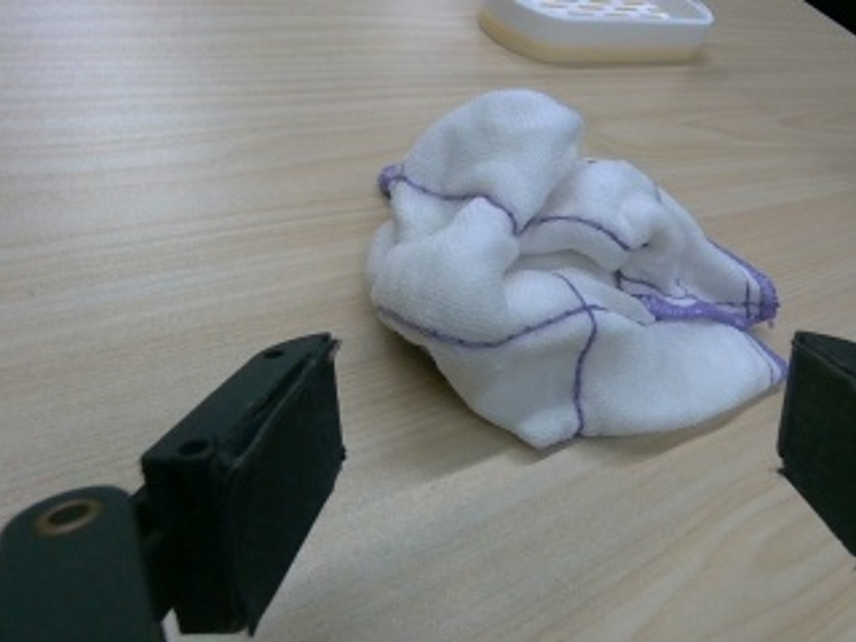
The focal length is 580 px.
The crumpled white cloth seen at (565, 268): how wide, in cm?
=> ~12.4cm
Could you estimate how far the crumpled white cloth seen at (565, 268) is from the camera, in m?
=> ~0.164m
